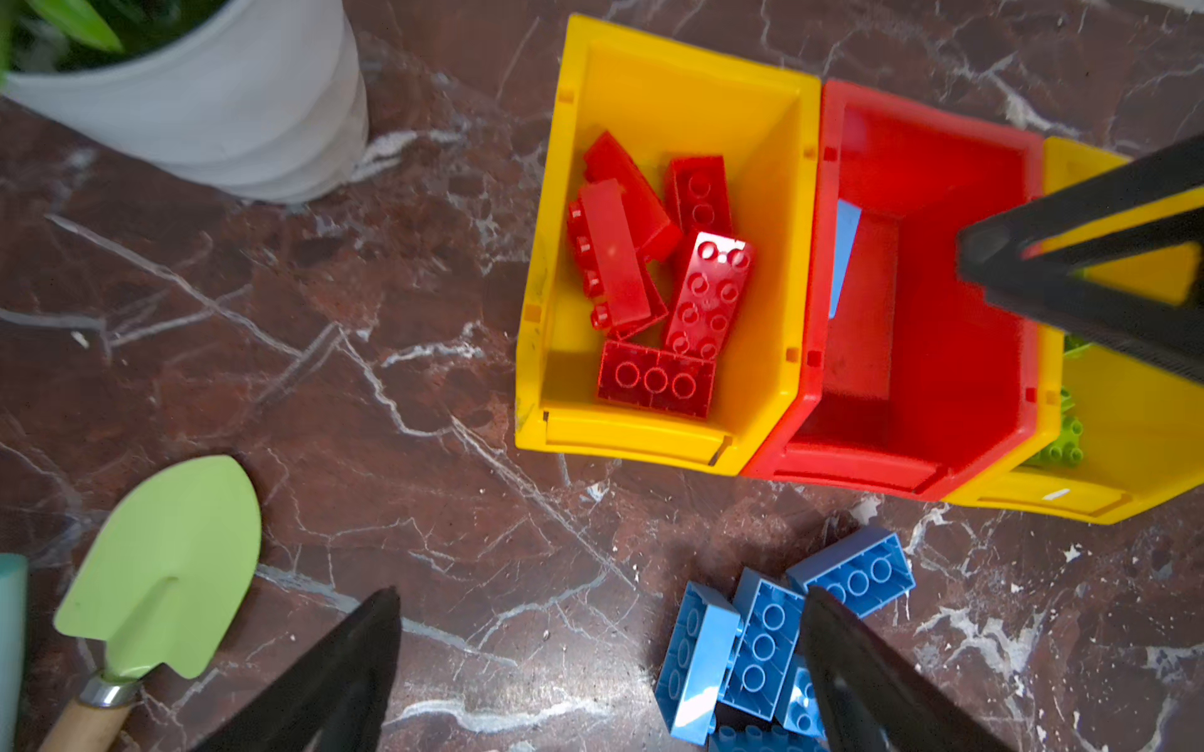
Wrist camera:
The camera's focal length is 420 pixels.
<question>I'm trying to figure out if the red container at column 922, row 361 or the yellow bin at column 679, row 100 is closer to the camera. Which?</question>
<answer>The yellow bin</answer>
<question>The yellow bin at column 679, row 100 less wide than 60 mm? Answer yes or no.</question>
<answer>No</answer>
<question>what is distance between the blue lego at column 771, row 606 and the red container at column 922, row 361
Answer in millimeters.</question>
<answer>163 mm</answer>
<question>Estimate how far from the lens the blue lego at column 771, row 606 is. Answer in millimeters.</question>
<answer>234 mm</answer>
